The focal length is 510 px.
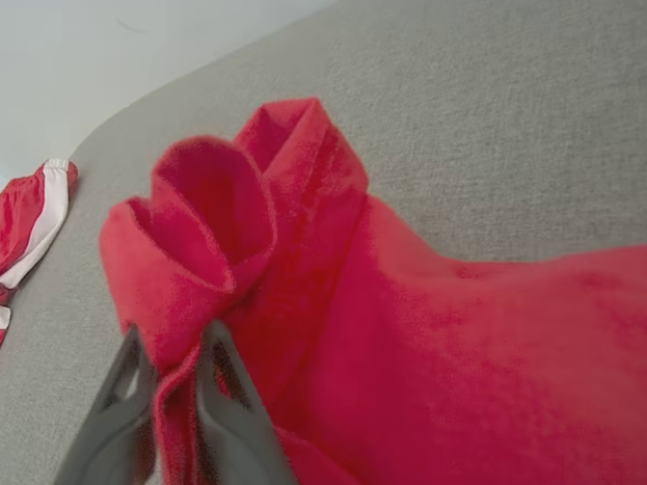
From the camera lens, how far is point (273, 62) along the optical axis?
0.382 metres

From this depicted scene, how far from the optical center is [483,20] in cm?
28.1

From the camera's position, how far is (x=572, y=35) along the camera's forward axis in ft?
0.785

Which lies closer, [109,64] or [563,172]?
[563,172]

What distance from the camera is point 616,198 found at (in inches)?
7.14

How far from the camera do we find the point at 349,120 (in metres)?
0.276

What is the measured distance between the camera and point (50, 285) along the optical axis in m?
0.340

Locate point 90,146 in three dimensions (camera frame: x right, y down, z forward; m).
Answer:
(-0.229, -0.098, 0.479)

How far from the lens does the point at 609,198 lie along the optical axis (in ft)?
0.599

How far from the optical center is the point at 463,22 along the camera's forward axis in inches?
11.36

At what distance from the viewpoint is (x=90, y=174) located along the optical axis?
0.426 meters

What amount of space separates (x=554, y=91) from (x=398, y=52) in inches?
3.94

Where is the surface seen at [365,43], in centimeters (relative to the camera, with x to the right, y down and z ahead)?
(2.3, -11.8, 32.7)

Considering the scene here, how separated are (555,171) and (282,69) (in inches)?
8.64

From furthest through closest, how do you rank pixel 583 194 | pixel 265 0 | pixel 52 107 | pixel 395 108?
pixel 52 107
pixel 265 0
pixel 395 108
pixel 583 194

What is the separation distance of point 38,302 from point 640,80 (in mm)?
349

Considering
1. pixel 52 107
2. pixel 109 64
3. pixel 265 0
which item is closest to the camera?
pixel 265 0

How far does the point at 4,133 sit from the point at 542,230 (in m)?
0.930

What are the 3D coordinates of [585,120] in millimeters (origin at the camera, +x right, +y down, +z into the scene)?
(88, -42, 206)

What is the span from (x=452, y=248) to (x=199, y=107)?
0.860 ft

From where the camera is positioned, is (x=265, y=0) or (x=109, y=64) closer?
(x=265, y=0)
